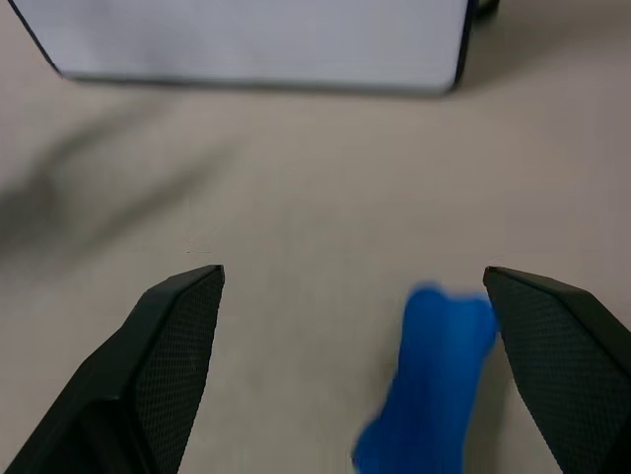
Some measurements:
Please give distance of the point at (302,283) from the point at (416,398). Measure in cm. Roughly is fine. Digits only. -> 7
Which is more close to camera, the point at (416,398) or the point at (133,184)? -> point at (416,398)
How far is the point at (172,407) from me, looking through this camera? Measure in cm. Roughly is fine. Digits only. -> 7
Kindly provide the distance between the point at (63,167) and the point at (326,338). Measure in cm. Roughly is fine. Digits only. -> 22
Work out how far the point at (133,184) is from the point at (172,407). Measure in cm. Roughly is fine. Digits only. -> 21
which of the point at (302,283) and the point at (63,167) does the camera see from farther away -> point at (63,167)
